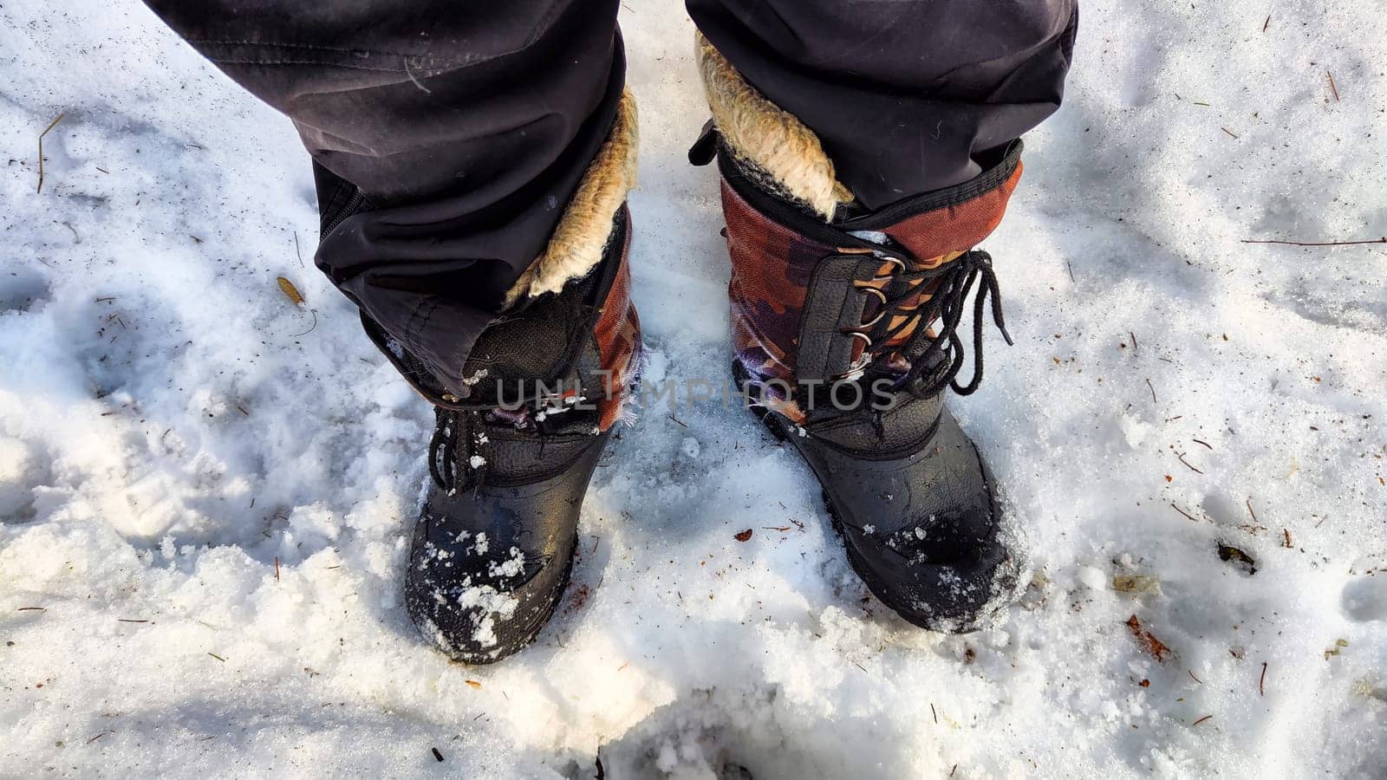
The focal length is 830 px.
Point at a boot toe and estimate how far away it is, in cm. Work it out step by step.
Position in the image: (935, 575)
Edge pixels: (849, 560), (1012, 588)
Apparent size = √((1012 − 849)² + (588 − 560)²) = 165 px
Real size ≈ 10.5 cm
Depth = focal length × real size / apparent size = 830 × 10.5 / 165 = 52.8 cm
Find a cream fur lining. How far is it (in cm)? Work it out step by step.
Position in the image: (586, 212)
Edge pixels: (508, 307), (633, 96)
Apparent size = √((633 − 508)² + (307 − 96)²) = 245 px
Real size ≈ 11.7 cm
Depth = focal length × real size / apparent size = 830 × 11.7 / 245 = 39.6 cm
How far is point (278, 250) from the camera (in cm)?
62.3
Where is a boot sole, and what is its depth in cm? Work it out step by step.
Position in the image: (841, 535)
Edge pixels: (732, 362), (943, 632)
Apparent size = √((943 − 732)² + (632 − 362)²) = 343 px
Real size ≈ 23.1 cm
Depth = focal length × real size / apparent size = 830 × 23.1 / 343 = 55.9 cm
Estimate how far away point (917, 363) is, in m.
0.510
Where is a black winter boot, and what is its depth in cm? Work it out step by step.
Position in the image: (866, 350)
Edge pixels: (704, 42), (966, 629)
Apparent size = √((966 − 704)² + (629 − 42)²) = 643 px
Real size ≈ 39.5 cm
Depth = focal length × real size / apparent size = 830 × 39.5 / 643 = 51.0 cm
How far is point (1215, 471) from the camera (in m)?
0.577
